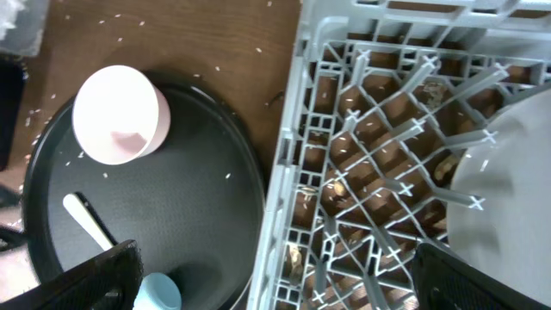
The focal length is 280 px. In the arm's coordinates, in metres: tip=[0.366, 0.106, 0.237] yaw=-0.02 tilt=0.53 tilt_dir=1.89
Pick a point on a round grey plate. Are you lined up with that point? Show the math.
Round grey plate: at (509, 198)
Spot straight below the gripper: (312, 198)
Gap right in the picture ≈ 0.172 m
Gap up in the picture ≈ 0.008 m
Picture right, in the arm's axes = (cos(yaw), sin(yaw)) = (cos(-0.02), sin(-0.02)) = (1.000, -0.020)
Picture up, in the arm's axes = (-sin(yaw), cos(yaw)) = (0.020, 1.000)
Move = gap right × picture right + gap up × picture up = 0.172 × (1.000, -0.020) + 0.008 × (0.020, 1.000) = (0.172, 0.005) m
Goal = tip + move = (0.366, 0.106) + (0.172, 0.005) = (0.538, 0.111) m
Length of the move = √(0.172² + 0.005²) = 0.172 m
Lined up (within 0.02 m)? 0.172 ≥ 0.02, so no
